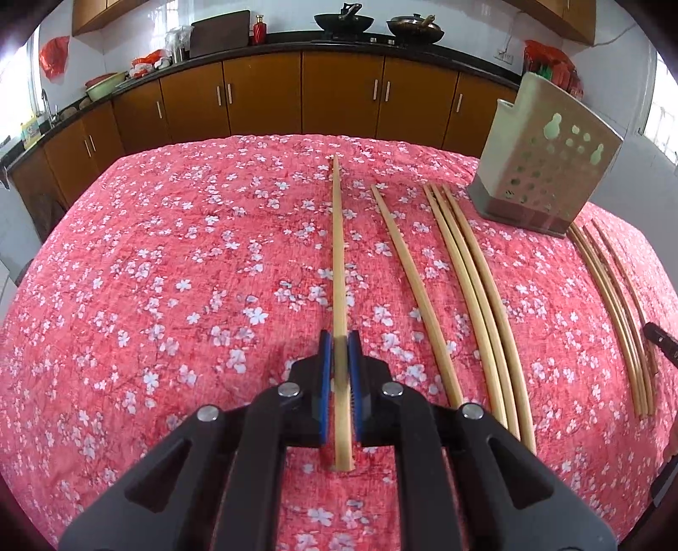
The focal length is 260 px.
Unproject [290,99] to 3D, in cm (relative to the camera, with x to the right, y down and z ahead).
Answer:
(-22.1, -83.5, 100.8)

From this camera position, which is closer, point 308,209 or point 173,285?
point 173,285

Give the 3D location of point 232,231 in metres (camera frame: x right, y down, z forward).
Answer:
(-0.076, -0.033, 0.176)

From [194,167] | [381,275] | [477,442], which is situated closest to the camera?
[477,442]

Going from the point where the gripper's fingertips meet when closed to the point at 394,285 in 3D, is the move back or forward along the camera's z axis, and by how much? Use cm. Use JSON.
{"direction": "forward", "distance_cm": 2.3}

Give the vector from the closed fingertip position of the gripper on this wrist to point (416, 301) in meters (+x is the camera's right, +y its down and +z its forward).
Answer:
(0.045, -0.021, 0.015)

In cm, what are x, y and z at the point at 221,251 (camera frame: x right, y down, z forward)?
(-7.8, -1.7, 16.3)

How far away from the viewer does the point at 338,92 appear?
0.990 m

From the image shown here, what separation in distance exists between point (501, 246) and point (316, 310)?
0.523 feet

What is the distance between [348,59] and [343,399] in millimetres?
1270

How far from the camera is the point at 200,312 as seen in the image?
0.435 ft

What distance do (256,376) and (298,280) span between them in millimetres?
61

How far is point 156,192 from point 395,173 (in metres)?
0.246

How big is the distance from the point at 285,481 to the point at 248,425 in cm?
5.4

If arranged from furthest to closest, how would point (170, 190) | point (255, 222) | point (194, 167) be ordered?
point (194, 167) > point (170, 190) > point (255, 222)

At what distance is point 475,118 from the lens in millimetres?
1045

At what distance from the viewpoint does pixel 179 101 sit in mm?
914

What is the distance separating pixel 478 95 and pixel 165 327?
4.894ft

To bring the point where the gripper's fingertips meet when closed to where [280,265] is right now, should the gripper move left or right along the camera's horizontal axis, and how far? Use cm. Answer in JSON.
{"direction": "left", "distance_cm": 3.5}

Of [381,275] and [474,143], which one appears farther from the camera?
[474,143]

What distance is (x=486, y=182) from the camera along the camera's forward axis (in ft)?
0.651

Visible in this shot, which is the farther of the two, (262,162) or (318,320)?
(262,162)

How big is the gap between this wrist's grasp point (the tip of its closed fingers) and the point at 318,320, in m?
0.016

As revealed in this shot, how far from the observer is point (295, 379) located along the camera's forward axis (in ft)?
0.270

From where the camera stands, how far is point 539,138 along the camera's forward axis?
135 millimetres

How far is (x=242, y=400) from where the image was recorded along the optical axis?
0.345 feet

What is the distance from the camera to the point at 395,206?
0.671 ft
